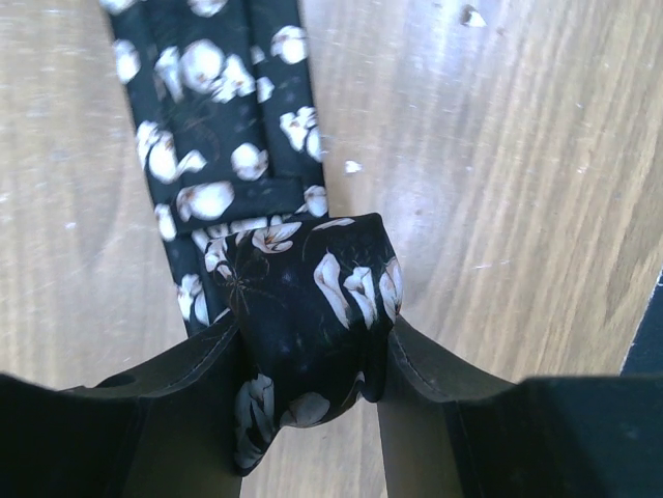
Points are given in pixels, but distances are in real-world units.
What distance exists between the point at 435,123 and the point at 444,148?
1.0 cm

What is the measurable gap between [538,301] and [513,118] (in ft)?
0.27

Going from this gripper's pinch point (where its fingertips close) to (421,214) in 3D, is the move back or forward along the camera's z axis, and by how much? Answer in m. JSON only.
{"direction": "forward", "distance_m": 0.019}

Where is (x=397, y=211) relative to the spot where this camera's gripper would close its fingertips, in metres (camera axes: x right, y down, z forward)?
(0.032, -0.036, 0.018)

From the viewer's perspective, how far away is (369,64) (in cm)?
15.2

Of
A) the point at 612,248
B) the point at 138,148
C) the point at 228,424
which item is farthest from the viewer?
the point at 612,248

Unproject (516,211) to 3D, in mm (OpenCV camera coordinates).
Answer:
(77, -18, 170)

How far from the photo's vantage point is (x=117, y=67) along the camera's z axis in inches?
5.81

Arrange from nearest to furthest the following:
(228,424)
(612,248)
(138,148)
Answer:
(228,424), (138,148), (612,248)

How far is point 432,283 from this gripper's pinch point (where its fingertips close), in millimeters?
57

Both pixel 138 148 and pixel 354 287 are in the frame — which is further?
pixel 138 148

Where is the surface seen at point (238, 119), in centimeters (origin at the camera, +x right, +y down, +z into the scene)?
(-3.1, -4.4, 13.2)

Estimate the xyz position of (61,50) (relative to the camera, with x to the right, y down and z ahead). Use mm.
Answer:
(-99, -74, 145)

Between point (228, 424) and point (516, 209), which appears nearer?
point (228, 424)

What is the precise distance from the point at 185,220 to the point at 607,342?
0.19 metres

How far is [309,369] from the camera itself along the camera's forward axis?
0.10m

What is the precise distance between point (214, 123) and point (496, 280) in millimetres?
131

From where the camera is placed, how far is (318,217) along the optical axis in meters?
0.14

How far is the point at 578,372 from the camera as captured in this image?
193 mm

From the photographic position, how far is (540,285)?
180 millimetres

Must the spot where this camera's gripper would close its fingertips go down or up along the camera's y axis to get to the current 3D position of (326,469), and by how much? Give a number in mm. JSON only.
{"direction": "down", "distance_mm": 88}

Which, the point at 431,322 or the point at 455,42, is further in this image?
the point at 431,322

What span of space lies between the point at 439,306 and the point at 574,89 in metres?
0.10

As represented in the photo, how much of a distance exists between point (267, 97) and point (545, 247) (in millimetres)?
130

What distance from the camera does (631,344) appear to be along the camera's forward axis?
0.19m

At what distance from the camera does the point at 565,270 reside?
7.02 inches

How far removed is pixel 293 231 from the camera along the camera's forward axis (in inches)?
4.27
